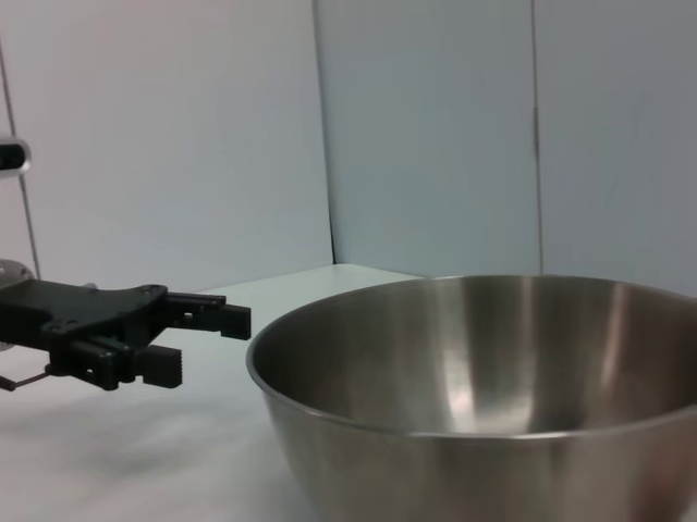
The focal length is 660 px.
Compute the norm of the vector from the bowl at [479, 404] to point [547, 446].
7.6 inches.
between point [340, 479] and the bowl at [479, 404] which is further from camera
The bowl at [479, 404].
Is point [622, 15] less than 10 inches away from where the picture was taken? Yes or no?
No.
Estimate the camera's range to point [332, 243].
39.4 inches.
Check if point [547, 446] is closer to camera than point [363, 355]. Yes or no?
Yes.
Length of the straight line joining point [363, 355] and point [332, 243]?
24.2 inches.
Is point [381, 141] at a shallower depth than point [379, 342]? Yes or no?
No.
